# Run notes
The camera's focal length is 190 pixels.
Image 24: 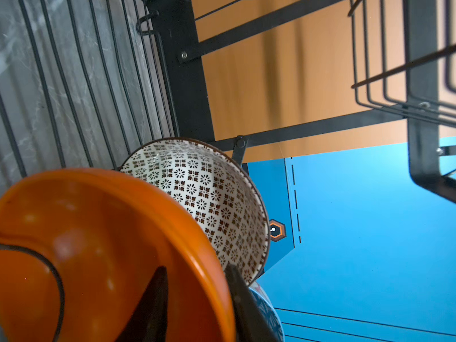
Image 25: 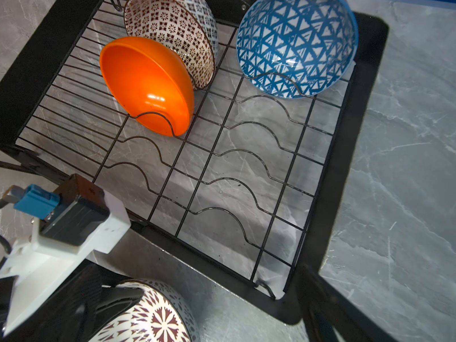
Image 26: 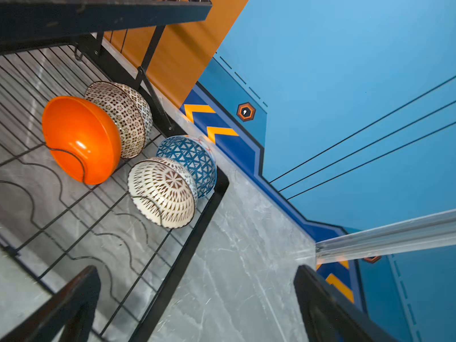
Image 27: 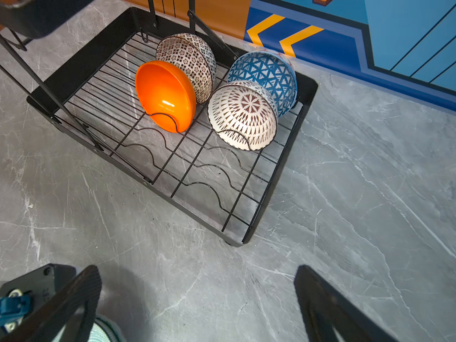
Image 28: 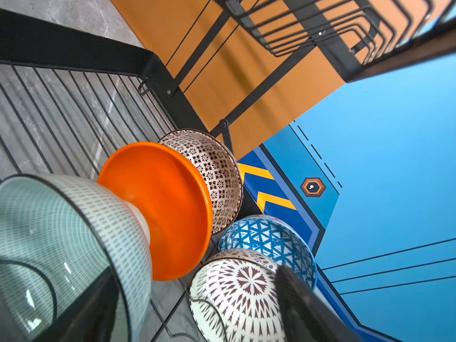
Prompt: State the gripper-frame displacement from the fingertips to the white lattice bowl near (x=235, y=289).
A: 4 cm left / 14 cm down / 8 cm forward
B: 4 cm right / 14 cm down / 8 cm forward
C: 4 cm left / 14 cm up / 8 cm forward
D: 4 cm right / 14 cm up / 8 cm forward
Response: B

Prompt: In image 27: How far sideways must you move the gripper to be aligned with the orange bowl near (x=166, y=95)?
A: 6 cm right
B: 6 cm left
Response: B

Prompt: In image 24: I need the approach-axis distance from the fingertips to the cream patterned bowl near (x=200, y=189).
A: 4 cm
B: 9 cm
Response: B

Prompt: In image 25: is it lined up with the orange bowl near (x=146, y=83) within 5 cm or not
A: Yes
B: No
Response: B

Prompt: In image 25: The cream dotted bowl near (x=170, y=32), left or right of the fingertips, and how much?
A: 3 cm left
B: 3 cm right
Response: A

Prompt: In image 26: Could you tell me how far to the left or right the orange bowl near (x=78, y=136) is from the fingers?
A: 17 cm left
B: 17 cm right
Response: A

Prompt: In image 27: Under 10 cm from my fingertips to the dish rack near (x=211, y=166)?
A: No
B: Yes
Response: A

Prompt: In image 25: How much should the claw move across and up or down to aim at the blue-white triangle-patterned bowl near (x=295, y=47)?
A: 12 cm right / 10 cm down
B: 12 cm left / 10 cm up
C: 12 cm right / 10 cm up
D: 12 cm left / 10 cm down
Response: C

